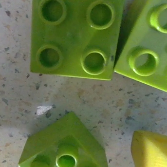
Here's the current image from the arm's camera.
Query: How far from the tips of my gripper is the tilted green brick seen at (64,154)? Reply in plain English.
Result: From the end effector fingertips to the tilted green brick seen at (64,154) it is 16 mm.
